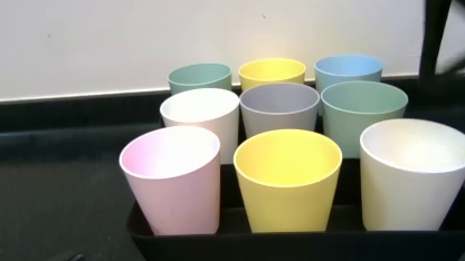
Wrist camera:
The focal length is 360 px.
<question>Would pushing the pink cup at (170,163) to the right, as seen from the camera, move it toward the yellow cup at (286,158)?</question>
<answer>yes</answer>
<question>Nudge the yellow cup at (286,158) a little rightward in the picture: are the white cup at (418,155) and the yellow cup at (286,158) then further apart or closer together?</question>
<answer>closer together</answer>
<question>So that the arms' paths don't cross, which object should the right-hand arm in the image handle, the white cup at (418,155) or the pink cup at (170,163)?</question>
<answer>the white cup</answer>
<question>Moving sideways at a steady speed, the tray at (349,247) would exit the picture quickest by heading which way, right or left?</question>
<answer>right</answer>
